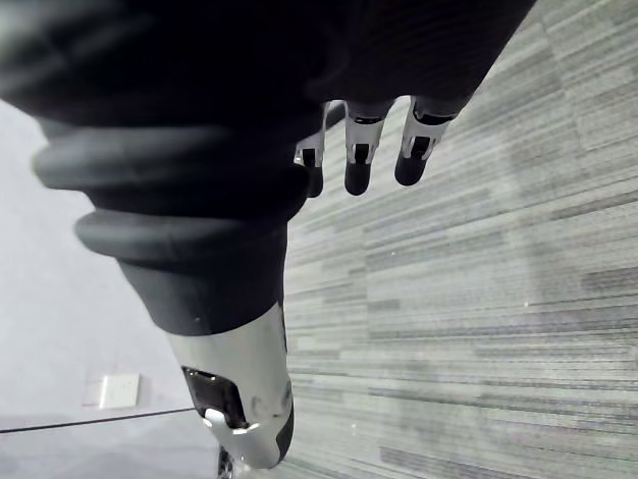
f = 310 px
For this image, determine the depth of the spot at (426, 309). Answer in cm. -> ~67.1 cm
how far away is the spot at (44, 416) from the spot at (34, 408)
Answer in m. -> ~0.031 m
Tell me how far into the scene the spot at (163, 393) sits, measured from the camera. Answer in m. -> ~0.882 m
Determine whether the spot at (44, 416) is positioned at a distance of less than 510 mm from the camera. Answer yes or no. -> no
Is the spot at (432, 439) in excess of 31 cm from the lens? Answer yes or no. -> yes
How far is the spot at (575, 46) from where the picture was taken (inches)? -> ~23.0 in
